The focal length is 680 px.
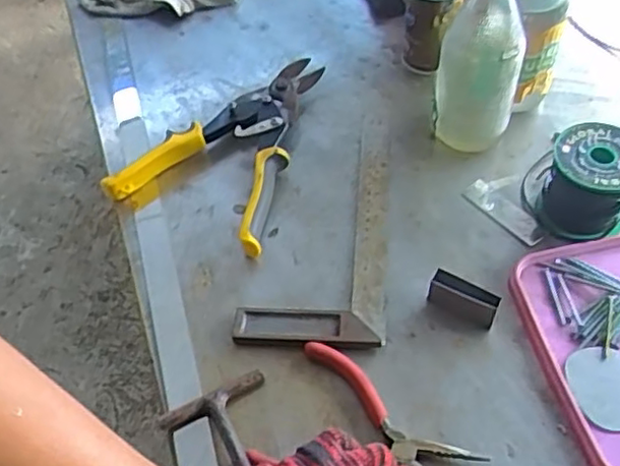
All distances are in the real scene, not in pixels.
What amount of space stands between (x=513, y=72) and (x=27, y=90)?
1.72 meters

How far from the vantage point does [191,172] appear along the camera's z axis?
635 mm

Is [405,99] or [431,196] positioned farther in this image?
[405,99]

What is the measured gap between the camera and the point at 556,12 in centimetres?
58.0

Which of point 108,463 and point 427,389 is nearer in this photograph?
point 108,463

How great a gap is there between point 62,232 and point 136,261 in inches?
43.37

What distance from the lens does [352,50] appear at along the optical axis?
0.73 metres

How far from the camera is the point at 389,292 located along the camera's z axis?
1.724 feet

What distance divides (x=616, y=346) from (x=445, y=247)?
146mm

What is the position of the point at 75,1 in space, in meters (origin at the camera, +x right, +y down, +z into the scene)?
(-0.278, -0.274, 0.806)

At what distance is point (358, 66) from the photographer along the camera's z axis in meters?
0.71

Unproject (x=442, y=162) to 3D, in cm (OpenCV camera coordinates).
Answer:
(12.2, -6.5, 62.3)

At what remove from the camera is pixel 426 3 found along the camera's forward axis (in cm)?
66.1

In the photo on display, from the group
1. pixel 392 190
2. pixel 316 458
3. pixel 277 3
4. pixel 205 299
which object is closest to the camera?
pixel 316 458

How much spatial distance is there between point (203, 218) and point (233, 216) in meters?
0.03

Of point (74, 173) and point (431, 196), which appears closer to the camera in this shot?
point (431, 196)

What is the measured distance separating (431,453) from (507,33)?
1.077ft

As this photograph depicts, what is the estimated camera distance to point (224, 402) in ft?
1.55

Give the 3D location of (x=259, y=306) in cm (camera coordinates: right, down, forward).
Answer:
(-3.9, 5.7, 52.4)

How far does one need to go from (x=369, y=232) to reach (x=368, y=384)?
0.14 meters

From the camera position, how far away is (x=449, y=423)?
462 millimetres

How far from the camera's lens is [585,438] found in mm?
446

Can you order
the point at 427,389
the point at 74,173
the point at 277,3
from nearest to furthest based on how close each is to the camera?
the point at 427,389 < the point at 277,3 < the point at 74,173
